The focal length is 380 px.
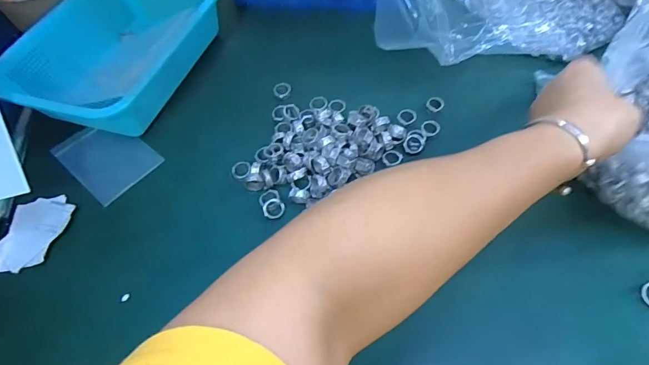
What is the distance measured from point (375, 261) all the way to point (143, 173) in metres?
0.366

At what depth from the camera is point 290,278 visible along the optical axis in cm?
16.2

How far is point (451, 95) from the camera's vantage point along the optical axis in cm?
46.3

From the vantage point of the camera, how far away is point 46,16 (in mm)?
525

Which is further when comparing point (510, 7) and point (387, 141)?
point (510, 7)

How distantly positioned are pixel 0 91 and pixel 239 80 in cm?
24.6

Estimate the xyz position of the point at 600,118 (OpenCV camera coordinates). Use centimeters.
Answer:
(18.2, -4.2, 23.4)

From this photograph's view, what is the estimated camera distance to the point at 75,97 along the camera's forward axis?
48.3cm

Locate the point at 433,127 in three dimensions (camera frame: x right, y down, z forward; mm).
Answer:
(129, -64, 434)

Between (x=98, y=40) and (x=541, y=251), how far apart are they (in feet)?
2.017

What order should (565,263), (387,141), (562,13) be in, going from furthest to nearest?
1. (562,13)
2. (387,141)
3. (565,263)

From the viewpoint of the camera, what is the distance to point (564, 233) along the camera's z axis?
356mm

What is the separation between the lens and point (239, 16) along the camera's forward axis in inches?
23.72

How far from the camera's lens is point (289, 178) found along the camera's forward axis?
0.420m

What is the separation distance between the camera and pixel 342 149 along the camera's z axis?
0.420 meters

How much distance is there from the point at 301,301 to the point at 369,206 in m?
0.056

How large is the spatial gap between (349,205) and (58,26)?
54.2 cm

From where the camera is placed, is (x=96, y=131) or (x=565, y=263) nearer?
(x=565, y=263)

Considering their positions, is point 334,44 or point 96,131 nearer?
point 96,131

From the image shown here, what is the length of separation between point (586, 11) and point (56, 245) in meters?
0.679

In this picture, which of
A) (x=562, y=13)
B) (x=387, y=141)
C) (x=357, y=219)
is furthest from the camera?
(x=562, y=13)

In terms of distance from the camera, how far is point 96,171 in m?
0.459

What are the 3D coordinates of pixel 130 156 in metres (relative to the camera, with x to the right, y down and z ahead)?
(-0.223, -0.029, 0.468)
